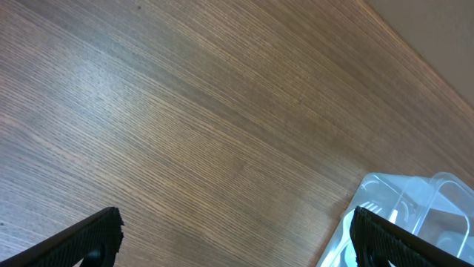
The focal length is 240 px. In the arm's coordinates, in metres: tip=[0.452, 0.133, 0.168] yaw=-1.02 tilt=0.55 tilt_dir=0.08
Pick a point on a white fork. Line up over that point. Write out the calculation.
White fork: pixel (335, 254)
Where the gripper would land: (193, 168)
Offset right in the picture ≈ 0.186 m
Offset up in the picture ≈ -0.117 m
Picture right, in the arm's axes = (cos(yaw), sin(yaw)) = (cos(-1.02), sin(-1.02)) = (0.523, -0.852)
Picture up, in the arm's axes = (-sin(yaw), cos(yaw)) = (0.852, 0.523)
Move = offset right × picture right + offset up × picture up = 0.186 × (0.523, -0.852) + (-0.117) × (0.852, 0.523) = (-0.002, -0.220) m
Goal = tip + move = (0.452, 0.133) + (-0.002, -0.220) = (0.450, -0.087) m
Distance to move = √((-0.002)² + (-0.220)²) = 0.220 m
Already lined up (within 0.02 m)? 0.220 ≥ 0.02, so no
